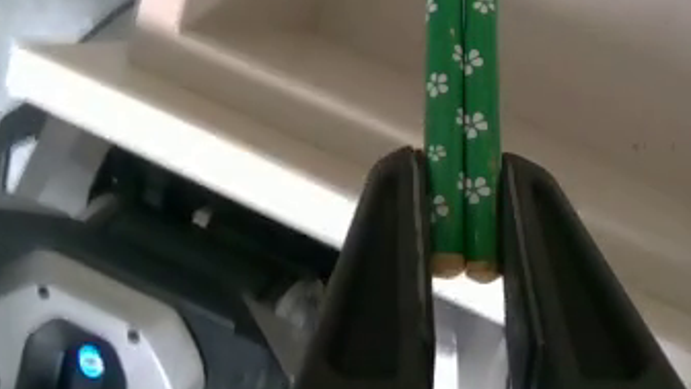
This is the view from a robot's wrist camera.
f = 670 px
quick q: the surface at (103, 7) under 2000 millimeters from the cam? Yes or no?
yes

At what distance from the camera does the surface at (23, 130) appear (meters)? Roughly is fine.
0.71

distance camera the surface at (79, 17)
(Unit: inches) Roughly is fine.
35

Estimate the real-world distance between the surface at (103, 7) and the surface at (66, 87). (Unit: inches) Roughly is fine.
28

